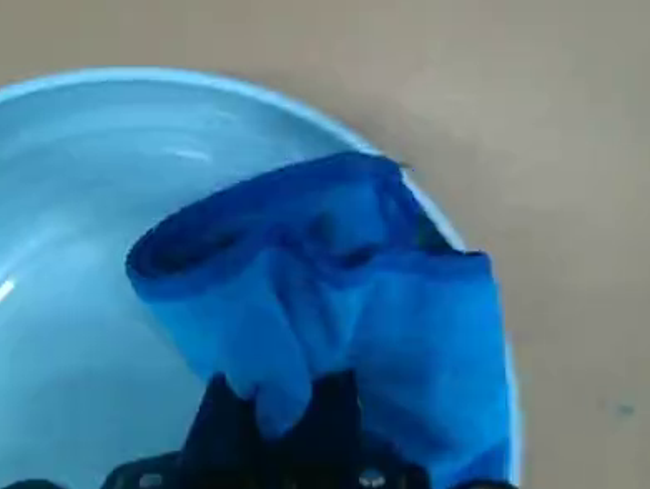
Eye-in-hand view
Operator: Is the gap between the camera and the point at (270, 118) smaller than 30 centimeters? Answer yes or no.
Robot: yes
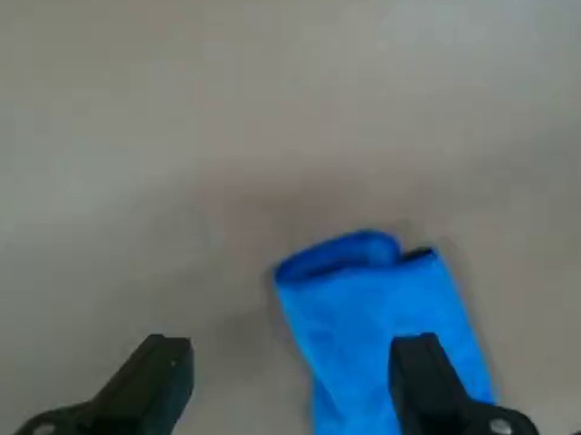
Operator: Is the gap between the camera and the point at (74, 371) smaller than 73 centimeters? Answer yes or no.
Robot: yes
